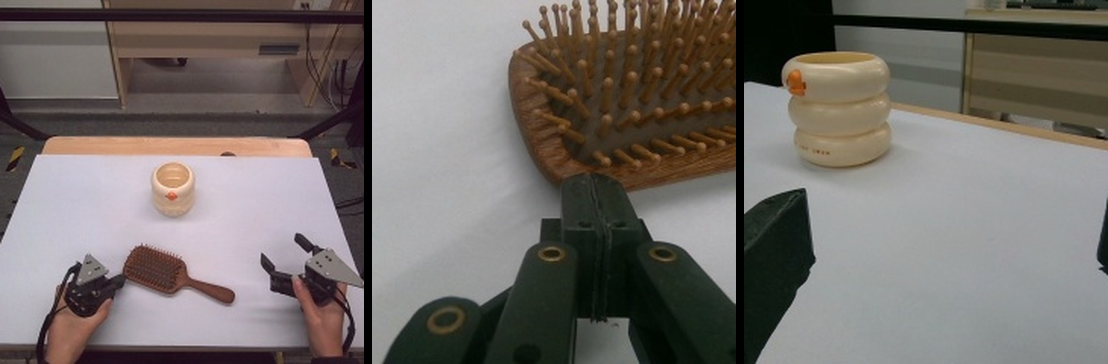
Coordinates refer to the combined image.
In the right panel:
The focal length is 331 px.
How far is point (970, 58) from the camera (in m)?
1.48
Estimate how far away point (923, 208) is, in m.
0.27
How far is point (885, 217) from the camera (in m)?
0.26
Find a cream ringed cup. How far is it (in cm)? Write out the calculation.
Location: (837, 107)
Endpoints: (788, 111), (890, 107)
Apparent size = √((890 − 788)² + (111 − 107)²) = 102 px
True size ≈ 9.7 cm
Distance from the camera = focal length × true size ÷ apparent size = 331 × 9.7 ÷ 102 = 31.5 cm
